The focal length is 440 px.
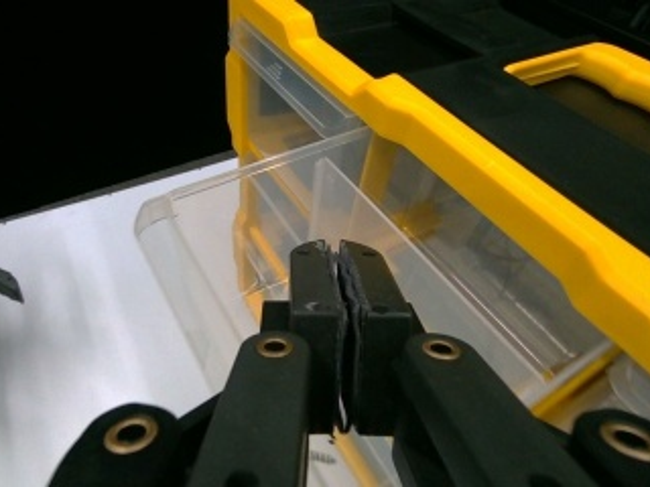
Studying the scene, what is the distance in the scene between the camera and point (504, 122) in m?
0.168

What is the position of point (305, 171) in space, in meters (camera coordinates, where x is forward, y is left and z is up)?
(0.186, 0.008, 0.030)

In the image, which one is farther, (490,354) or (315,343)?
(490,354)

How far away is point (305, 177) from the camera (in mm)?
189

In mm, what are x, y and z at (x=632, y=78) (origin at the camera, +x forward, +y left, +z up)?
(223, -146, 79)

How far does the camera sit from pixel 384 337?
0.077 m

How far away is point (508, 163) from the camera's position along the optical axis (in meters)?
0.151

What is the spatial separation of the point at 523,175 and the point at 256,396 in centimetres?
12.2

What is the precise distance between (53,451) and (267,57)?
358 millimetres

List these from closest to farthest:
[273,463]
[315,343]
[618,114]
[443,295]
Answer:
1. [273,463]
2. [315,343]
3. [443,295]
4. [618,114]

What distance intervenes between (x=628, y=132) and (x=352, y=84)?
127mm

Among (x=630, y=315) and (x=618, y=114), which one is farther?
(x=618, y=114)

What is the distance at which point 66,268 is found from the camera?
470mm

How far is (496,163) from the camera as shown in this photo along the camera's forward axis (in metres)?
0.150

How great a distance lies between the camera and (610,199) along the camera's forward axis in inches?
5.67

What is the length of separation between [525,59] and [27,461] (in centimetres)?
45.2

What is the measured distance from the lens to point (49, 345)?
16.16 inches

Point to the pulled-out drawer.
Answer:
(193, 264)
